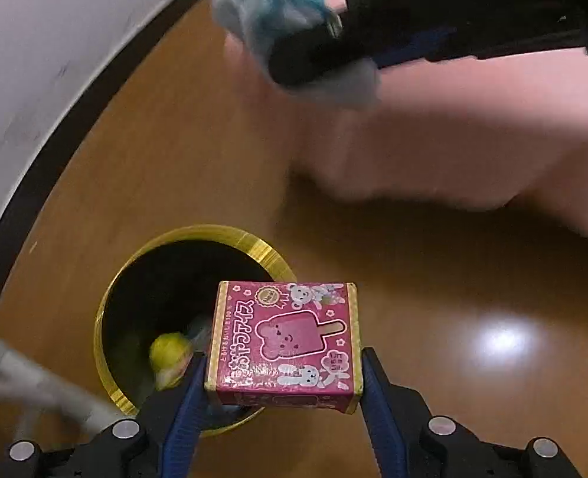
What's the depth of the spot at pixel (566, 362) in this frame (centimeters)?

Around 55.8 cm

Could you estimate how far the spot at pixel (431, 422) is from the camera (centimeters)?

Around 7.2 cm

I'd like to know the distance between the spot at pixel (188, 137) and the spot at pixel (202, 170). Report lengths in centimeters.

Around 11.4 cm

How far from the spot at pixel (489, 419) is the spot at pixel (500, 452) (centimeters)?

Around 61.7 cm

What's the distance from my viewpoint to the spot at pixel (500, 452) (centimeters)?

Around 6.5 cm

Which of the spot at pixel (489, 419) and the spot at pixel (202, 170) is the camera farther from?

The spot at pixel (202, 170)

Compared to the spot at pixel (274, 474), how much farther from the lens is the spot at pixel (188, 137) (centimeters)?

Around 31.8 cm

